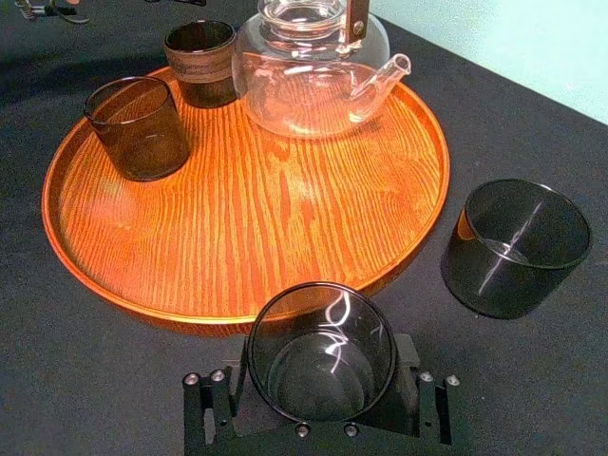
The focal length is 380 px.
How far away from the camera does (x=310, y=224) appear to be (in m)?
0.278

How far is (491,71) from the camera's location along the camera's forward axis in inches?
15.55

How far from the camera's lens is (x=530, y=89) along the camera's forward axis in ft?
1.221

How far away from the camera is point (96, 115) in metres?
0.296

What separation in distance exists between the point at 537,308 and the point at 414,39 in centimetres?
36.3

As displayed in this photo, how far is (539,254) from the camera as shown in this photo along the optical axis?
0.774 feet

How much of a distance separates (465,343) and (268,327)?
0.390ft

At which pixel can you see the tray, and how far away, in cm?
(284, 209), 28.8 cm

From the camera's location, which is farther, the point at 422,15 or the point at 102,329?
the point at 422,15

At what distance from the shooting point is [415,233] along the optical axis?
0.266 metres

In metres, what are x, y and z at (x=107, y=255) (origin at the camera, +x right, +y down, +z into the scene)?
(-0.142, 0.015, 0.266)

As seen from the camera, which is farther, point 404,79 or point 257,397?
point 404,79

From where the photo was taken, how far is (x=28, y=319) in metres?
0.240

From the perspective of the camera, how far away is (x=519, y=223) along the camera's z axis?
24.4cm

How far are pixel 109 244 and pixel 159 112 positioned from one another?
0.346 feet

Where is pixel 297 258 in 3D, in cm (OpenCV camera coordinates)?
(-0.6, 1.7, 26.0)

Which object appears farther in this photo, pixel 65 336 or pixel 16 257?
pixel 16 257

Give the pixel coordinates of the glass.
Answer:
[321,328]

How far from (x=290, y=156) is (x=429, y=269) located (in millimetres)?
153
